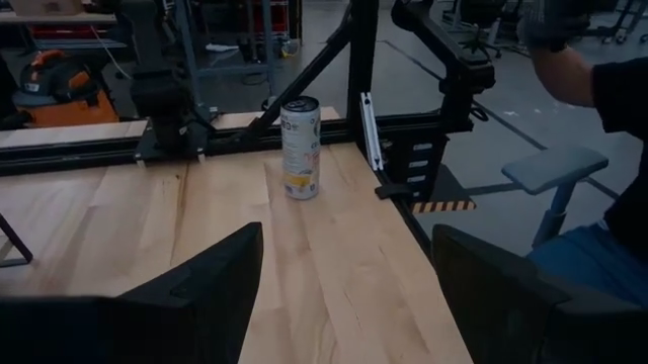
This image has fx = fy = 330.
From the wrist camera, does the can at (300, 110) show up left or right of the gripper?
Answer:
Pretty sure it's left.
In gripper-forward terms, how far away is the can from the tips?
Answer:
About 36 centimetres, forward only.
